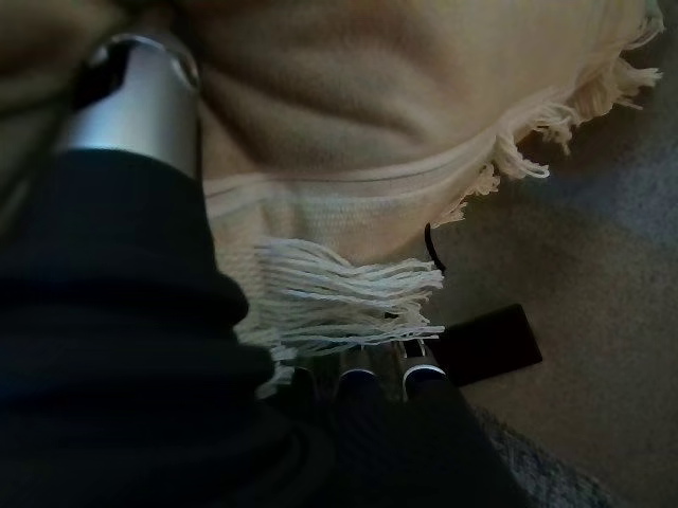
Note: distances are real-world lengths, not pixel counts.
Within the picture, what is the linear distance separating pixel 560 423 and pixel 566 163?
0.270m

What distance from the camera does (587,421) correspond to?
0.342 m

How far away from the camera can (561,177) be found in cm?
30.3

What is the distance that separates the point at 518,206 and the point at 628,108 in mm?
108

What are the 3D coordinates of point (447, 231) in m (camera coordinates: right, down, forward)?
(0.142, -0.003, 0.349)

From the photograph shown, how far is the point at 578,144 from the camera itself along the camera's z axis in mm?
291

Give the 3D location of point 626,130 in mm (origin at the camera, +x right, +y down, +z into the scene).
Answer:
(259, -85, 275)

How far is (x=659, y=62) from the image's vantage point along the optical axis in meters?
0.249

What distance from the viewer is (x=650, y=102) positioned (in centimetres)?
26.1

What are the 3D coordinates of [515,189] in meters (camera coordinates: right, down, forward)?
(0.192, -0.042, 0.317)

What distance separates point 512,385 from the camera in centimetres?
35.9

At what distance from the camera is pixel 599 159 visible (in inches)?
11.42

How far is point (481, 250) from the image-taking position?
13.41 inches

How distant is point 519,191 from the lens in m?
0.315
